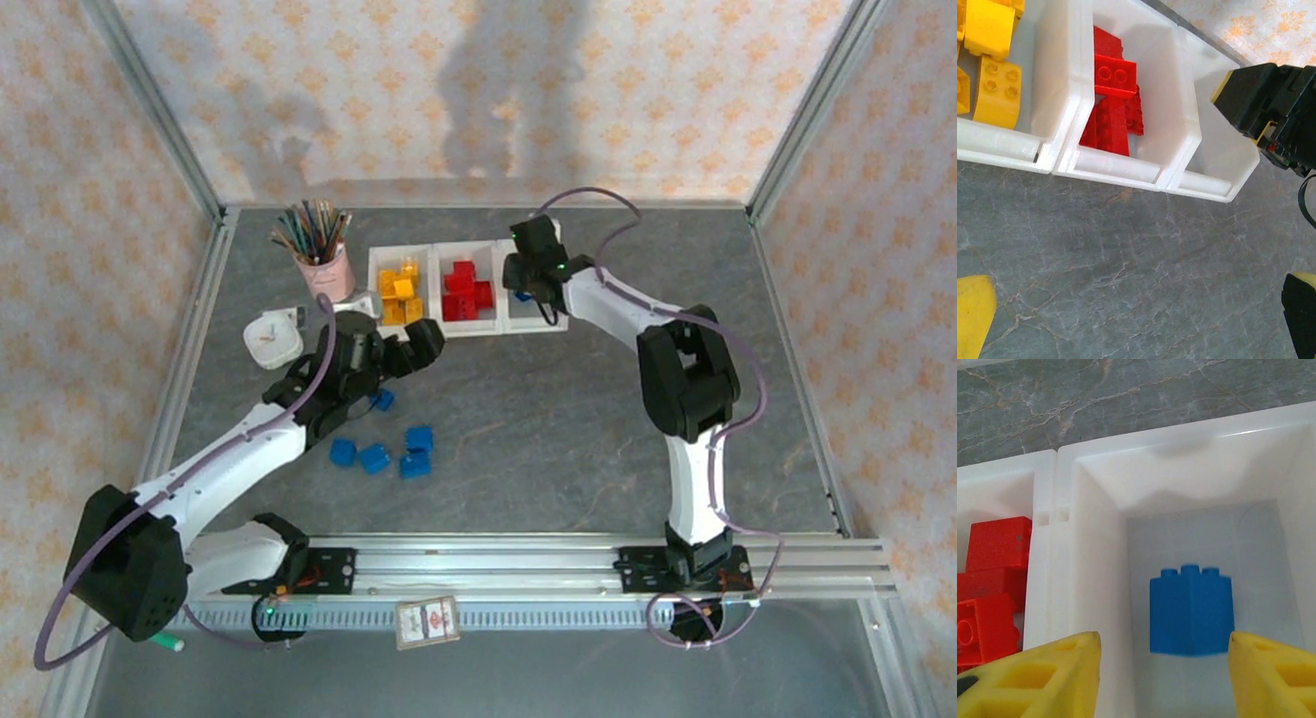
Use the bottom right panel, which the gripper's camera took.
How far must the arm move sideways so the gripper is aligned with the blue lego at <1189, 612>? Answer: Looks like 0.012 m right.
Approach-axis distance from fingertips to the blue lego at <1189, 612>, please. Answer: 0.039 m from the fingertips.
